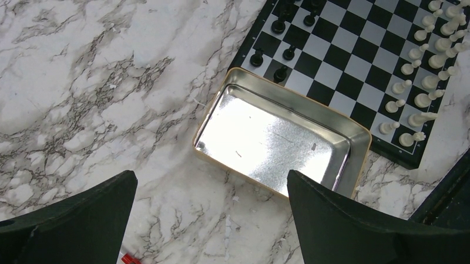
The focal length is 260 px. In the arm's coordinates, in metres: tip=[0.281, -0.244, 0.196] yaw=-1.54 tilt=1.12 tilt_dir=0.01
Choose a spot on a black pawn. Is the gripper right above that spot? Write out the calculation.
Black pawn: at (289, 53)
Going straight down, the gripper lands at: (209, 194)
Gap right in the picture ≈ 0.107 m
Gap up in the picture ≈ 0.188 m
Picture right, in the arm's axes = (cos(yaw), sin(yaw)) = (cos(-1.54), sin(-1.54)) = (0.031, -1.000)
Picture up, in the arm's axes = (-sin(yaw), cos(yaw)) = (1.000, 0.031)
Move = gap right * picture right + gap up * picture up = 0.107 * (0.031, -1.000) + 0.188 * (1.000, 0.031) = (0.191, -0.101) m
New position = tip + move = (0.281, -0.244) + (0.191, -0.101) = (0.472, -0.345) m
Length of the move = sqrt(0.191^2 + (-0.101)^2) = 0.216 m
Lined up (within 0.02 m)? 0.216 >= 0.02, so no
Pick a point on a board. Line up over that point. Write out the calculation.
Board: at (353, 48)
Going straight down, the gripper lands at: (209, 194)
Gap right in the picture ≈ 0.202 m
Gap up in the picture ≈ 0.202 m
Picture right, in the arm's axes = (cos(yaw), sin(yaw)) = (cos(-1.54), sin(-1.54)) = (0.031, -1.000)
Picture up, in the arm's axes = (-sin(yaw), cos(yaw)) = (1.000, 0.031)
Move = gap right * picture right + gap up * picture up = 0.202 * (0.031, -1.000) + 0.202 * (1.000, 0.031) = (0.208, -0.196) m
New position = tip + move = (0.281, -0.244) + (0.208, -0.196) = (0.489, -0.440) m
Length of the move = sqrt(0.208^2 + (-0.196)^2) = 0.286 m
Lined up already (within 0.02 m)? 0.286 >= 0.02, so no
